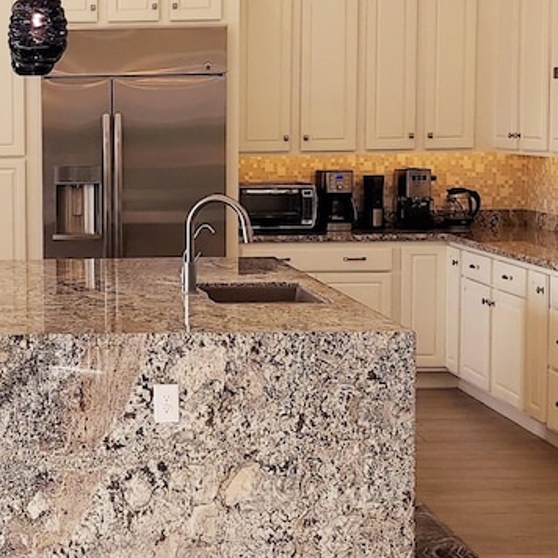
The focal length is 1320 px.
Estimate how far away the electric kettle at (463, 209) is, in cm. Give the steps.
Opposite edges: (462, 186), (462, 226)
Actual size ≈ 23.6 cm
Size in the image = 226 − 186 = 40 px
Distance from the camera = focal length × actual size / size in the image = 1320 × 23.6 / 40 = 778.8 cm
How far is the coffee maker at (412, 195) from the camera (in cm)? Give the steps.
Opposite edges: (415, 167), (415, 230)
Actual size ≈ 36.9 cm
Size in the image = 230 − 167 = 63 px
Distance from the camera = focal length × actual size / size in the image = 1320 × 36.9 / 63 = 773.1 cm
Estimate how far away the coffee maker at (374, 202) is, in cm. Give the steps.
Opposite edges: (373, 174), (372, 230)
Actual size ≈ 32.8 cm
Size in the image = √((373 − 372)² + (230 − 174)²) = 56 px
Distance from the camera = focal length × actual size / size in the image = 1320 × 32.8 / 56 = 773.1 cm
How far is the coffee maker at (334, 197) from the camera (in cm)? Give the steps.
Opposite edges: (334, 170), (336, 232)
Actual size ≈ 36.4 cm
Size in the image = √((336 − 334)² + (232 − 170)²) = 62 px
Distance from the camera = focal length × actual size / size in the image = 1320 × 36.4 / 62 = 775.0 cm
